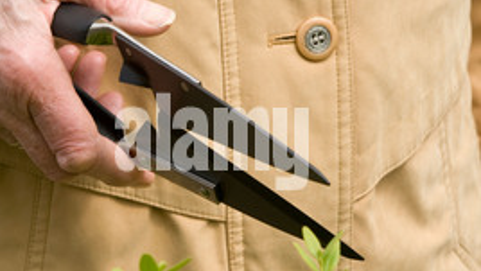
Prompt: i need the depth for the garden shears at pixel (171, 137)
In metres, please.
Response: Approximately 1.25 meters.

Prompt: Estimate depth: the metal blade at pixel (225, 183). In metres, please.
Response: Approximately 1.23 meters.

Prompt: How distant is the garden shears at pixel (171, 137) from the metal blade at pixel (225, 183)? In metres, please.
Response: Approximately 0.06 meters.

Prompt: What's the camera's distance to the shear blade at pixel (271, 209)? In metres, please.
Response: Approximately 1.21 meters.

Prompt: What depth does the camera see the spot at pixel (0, 194) at? In metres, please.
Response: Approximately 1.33 meters.

